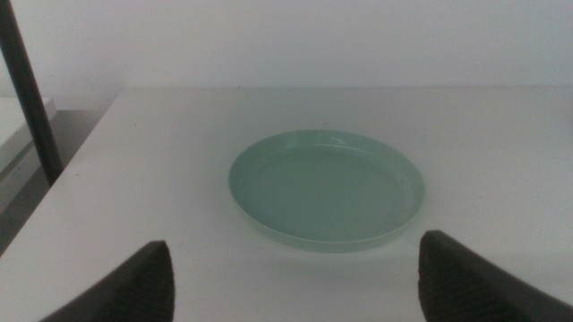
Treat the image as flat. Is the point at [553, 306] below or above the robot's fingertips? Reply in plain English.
The point at [553, 306] appears below the robot's fingertips in the image.
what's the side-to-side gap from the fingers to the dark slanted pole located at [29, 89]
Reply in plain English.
Centering the tool tip on the dark slanted pole located at [29, 89] calls for a sideways translation of 23.9cm left.
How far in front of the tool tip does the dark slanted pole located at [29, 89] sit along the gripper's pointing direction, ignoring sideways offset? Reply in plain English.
The approach depth from the fingertips to the dark slanted pole located at [29, 89] is about 27.2cm.
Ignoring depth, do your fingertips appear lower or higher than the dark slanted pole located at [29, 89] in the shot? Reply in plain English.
The fingertips are lower in the shot.
